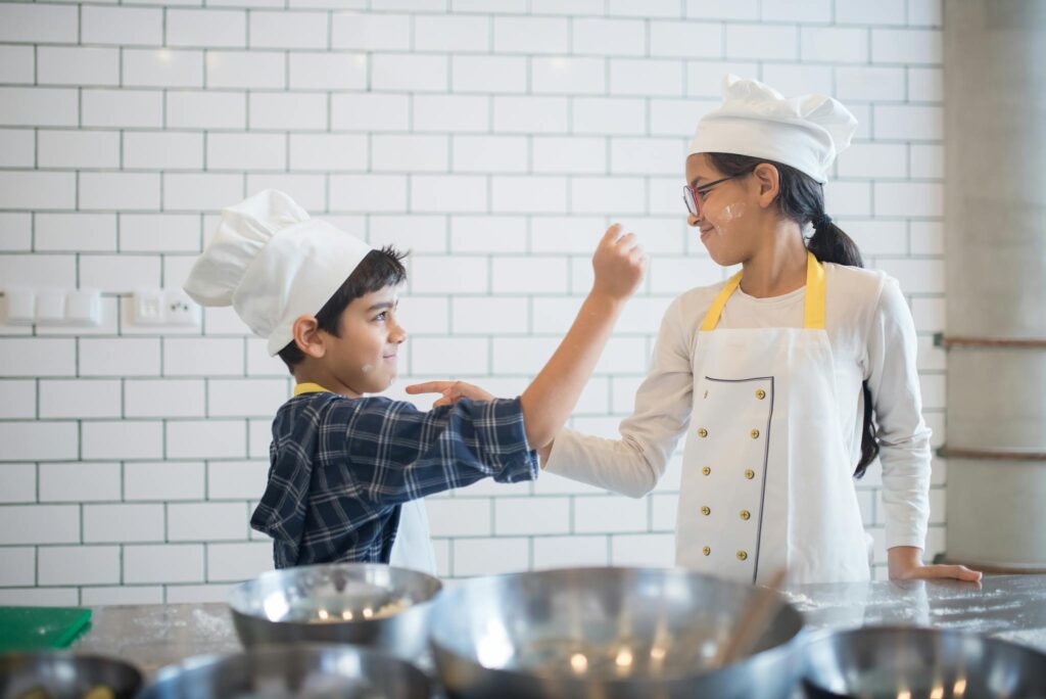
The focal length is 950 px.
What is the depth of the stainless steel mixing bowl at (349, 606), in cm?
95.1
